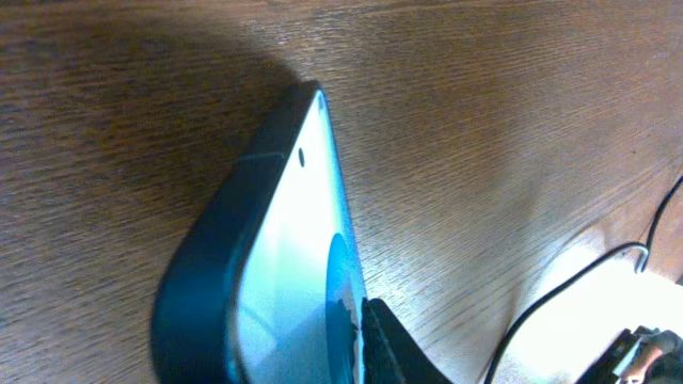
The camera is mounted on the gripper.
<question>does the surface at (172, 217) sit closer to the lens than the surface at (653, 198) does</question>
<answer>Yes.</answer>
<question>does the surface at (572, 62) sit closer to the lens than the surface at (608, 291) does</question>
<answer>Yes.</answer>
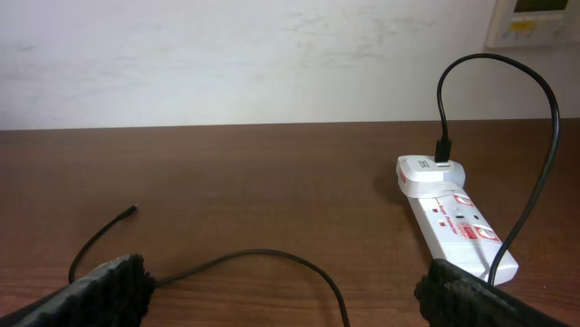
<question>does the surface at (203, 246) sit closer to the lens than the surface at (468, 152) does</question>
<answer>Yes.</answer>
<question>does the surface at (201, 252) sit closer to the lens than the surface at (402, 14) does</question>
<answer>Yes.</answer>
